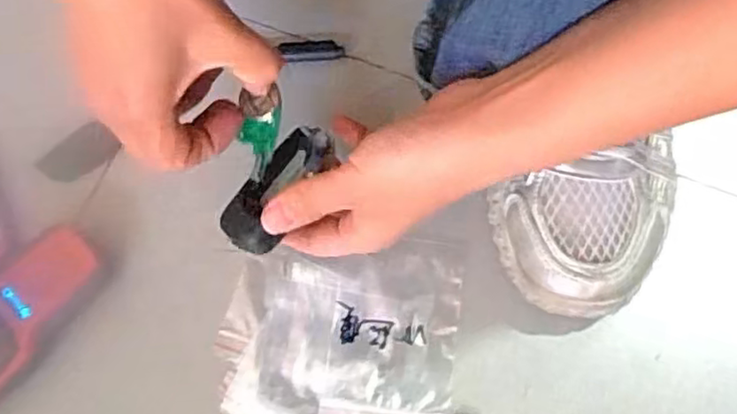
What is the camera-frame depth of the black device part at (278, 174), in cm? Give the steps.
Edges: (323, 130), (236, 247)
Actual size across the line of sight ≈ 7.2 cm
Apparent size = √((323 − 236)² + (247 − 130)²) = 146 px
Focal length ≈ 670 px
Distance = focal length × actual size ÷ apparent size = 670 × 7.2 ÷ 146 = 33.0 cm
